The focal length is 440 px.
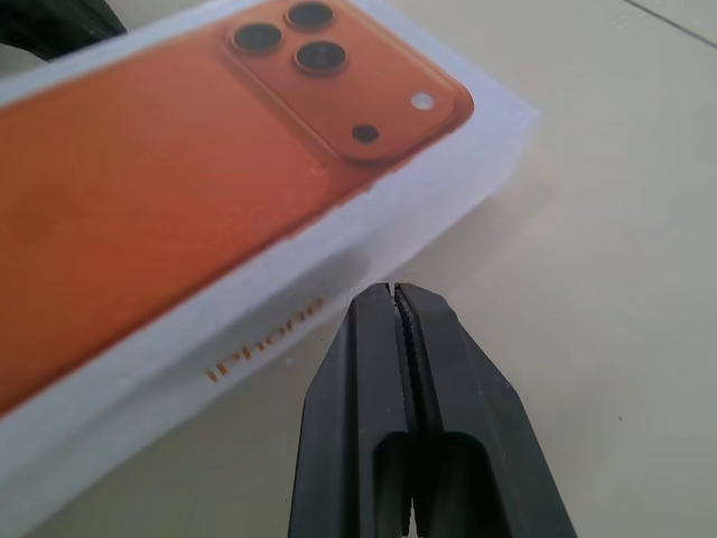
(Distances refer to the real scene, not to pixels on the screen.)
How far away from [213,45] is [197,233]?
2.67 inches

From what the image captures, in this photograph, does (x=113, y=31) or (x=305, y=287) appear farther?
(x=113, y=31)

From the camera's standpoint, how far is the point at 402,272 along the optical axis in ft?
0.417

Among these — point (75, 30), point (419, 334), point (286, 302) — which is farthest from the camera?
point (75, 30)

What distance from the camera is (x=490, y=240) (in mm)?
134

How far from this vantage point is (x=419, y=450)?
2.41 inches

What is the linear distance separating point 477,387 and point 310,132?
0.261 feet

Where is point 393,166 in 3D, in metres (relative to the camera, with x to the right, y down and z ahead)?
(0.010, -0.026, 0.111)

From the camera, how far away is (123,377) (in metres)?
0.086

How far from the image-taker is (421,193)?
109 mm

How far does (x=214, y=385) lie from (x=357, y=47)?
10.3 centimetres

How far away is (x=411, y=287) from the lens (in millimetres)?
92

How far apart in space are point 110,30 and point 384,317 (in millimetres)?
145

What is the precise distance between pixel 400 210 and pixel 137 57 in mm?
92

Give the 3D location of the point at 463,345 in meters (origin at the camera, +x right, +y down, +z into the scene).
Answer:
(0.017, 0.012, 0.070)

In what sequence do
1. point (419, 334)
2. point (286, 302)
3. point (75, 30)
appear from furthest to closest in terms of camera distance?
point (75, 30) > point (286, 302) > point (419, 334)

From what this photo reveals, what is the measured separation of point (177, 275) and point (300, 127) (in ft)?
0.166

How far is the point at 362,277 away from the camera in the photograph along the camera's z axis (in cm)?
11.7

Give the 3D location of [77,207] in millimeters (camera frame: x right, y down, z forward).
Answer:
(-64, -14, 102)

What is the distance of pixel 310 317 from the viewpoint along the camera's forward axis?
113 millimetres

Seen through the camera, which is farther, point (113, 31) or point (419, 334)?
point (113, 31)

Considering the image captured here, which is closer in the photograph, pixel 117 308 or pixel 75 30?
pixel 117 308

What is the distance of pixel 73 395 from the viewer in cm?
8.2
